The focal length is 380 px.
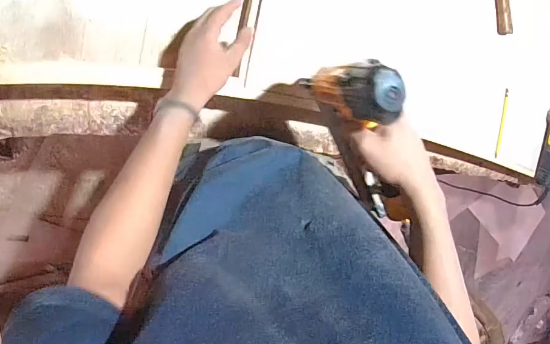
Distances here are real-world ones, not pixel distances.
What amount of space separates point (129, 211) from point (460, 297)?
0.373 meters

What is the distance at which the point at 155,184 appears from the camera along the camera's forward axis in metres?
0.399

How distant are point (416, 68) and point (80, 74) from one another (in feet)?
1.781

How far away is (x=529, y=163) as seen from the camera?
0.789 m

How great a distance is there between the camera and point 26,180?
1132 millimetres

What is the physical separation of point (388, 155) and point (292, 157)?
10.1 cm

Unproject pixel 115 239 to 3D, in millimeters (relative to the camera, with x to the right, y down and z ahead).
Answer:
(-164, 66, 355)

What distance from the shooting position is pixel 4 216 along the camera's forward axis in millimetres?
1120

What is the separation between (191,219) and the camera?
38.0 centimetres

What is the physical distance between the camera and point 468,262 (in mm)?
1950

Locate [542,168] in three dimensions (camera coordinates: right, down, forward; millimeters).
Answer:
(698, -51, 793)

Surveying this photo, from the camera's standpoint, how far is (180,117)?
0.422 metres

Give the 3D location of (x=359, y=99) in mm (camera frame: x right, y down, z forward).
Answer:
(83, -73, 359)

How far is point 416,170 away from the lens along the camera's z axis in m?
0.381

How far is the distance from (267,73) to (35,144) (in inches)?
39.76

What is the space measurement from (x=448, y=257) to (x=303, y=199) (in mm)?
173

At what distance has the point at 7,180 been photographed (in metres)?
1.109
